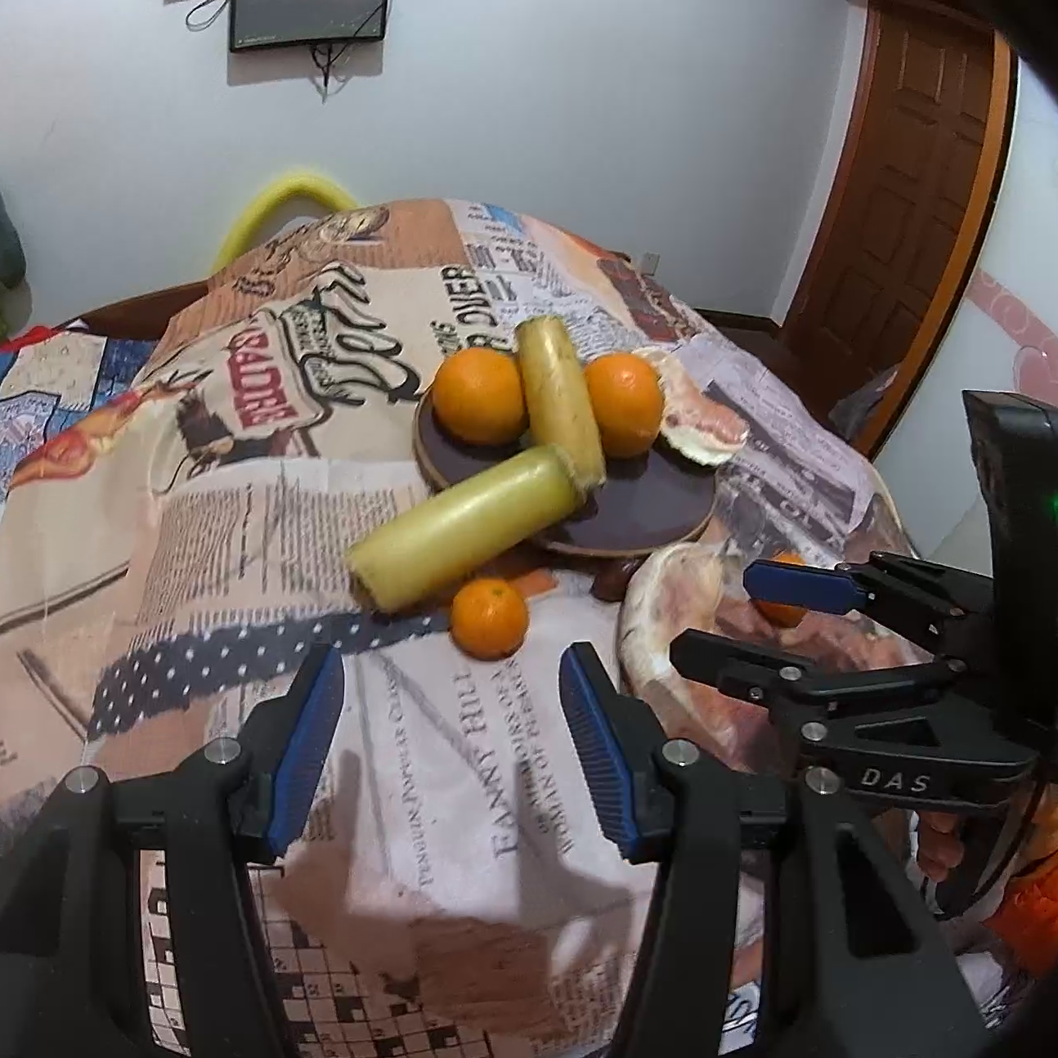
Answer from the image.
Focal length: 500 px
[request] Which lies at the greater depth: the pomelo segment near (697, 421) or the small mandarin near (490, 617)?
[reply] pomelo segment
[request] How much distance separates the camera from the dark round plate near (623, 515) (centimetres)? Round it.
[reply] 28
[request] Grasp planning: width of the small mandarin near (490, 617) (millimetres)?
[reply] 32
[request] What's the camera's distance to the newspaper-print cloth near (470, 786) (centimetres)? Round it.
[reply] 17
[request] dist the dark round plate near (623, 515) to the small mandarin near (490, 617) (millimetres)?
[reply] 120
